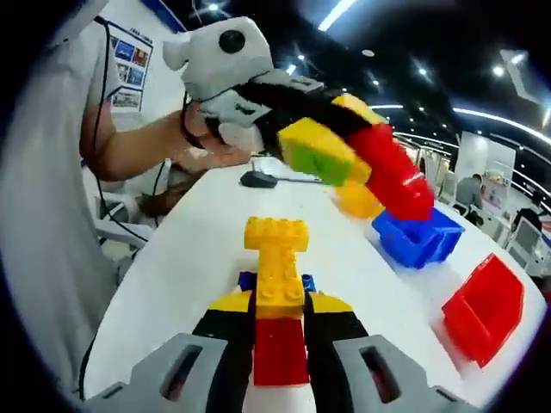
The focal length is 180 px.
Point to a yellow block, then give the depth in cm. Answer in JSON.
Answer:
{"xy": [275, 251], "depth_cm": 14.5}

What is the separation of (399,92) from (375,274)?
4.578 metres

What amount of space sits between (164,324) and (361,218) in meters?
0.402

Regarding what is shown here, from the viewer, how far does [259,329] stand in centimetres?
9.1

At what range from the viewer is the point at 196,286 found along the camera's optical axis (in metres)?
0.162

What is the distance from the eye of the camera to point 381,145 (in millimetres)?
78

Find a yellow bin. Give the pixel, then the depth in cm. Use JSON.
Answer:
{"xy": [355, 202], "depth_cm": 38.0}

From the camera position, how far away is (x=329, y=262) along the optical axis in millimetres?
232

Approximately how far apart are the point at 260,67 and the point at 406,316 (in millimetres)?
302

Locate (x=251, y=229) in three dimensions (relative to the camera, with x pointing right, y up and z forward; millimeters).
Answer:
(-27, -21, 174)

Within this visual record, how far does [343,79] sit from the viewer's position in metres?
3.361

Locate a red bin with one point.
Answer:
(482, 303)

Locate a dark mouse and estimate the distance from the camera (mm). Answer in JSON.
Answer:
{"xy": [256, 179], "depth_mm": 461}

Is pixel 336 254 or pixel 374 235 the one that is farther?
pixel 374 235

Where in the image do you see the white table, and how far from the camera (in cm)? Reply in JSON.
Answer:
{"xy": [172, 284], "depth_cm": 15.6}

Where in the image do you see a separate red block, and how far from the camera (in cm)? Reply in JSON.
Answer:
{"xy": [398, 179], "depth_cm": 7.1}

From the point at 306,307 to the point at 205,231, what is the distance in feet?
0.675

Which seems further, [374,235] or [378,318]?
[374,235]

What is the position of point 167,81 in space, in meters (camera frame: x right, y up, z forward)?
(-1.364, 1.540, 1.485)

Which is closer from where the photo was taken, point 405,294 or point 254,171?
point 405,294

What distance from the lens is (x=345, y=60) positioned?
2.472m

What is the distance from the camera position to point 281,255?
140mm

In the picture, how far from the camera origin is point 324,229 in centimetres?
31.7
